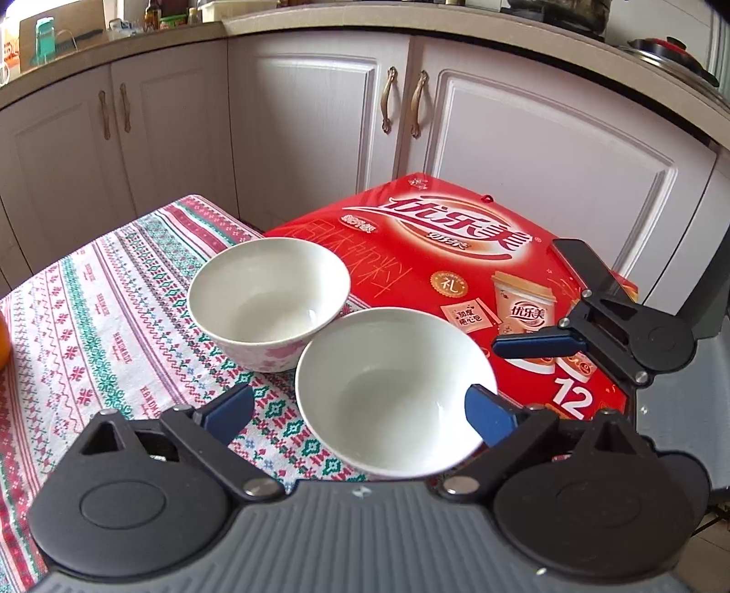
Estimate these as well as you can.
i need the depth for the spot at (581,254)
403 millimetres.
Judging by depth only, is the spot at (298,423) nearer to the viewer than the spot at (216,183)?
Yes.
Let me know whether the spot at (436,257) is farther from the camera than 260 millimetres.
Yes.
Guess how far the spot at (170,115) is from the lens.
756 millimetres.
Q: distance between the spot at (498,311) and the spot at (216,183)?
1045 millimetres.
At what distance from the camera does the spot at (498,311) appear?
322 millimetres.
